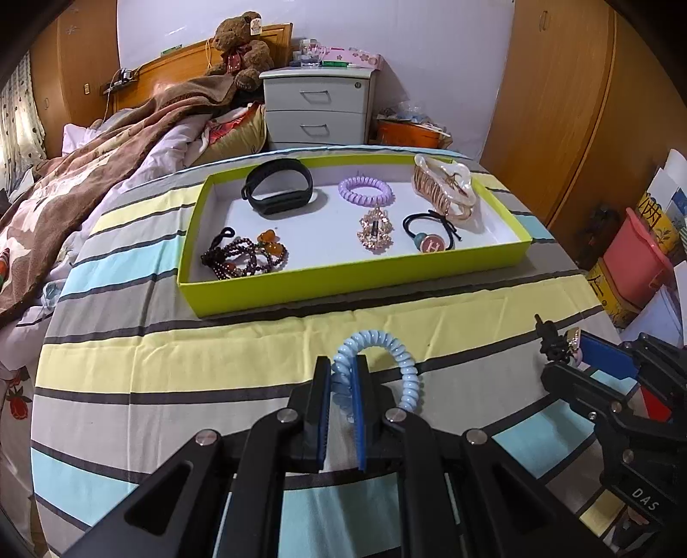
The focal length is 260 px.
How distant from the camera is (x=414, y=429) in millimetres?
71

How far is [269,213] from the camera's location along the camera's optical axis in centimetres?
22.6

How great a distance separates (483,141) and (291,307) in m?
1.491

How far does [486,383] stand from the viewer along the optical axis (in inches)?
5.63

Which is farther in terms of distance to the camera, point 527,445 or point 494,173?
point 494,173

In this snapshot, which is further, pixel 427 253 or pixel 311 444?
pixel 427 253

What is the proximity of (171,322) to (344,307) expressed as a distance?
4.80 inches

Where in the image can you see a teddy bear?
(242, 47)

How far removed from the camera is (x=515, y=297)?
185 millimetres

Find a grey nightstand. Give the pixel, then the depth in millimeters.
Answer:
[317,110], 786 millimeters

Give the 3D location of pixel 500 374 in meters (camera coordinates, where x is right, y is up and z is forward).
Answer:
(0.107, -0.053, 0.146)

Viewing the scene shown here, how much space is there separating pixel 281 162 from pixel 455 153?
31.4 centimetres

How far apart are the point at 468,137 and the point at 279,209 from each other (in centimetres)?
138.7

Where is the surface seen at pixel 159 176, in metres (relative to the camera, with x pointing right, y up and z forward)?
(-0.412, 0.274, 0.457)

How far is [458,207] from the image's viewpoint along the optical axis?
0.703ft

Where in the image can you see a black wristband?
(279, 189)

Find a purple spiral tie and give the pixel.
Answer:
(365,189)

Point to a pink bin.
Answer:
(635, 257)

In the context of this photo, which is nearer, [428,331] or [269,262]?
[428,331]

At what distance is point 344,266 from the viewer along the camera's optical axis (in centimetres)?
15.2

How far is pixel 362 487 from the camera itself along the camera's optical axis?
10.7 cm

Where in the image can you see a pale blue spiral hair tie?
[390,346]

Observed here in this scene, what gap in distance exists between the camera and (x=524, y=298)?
0.185m
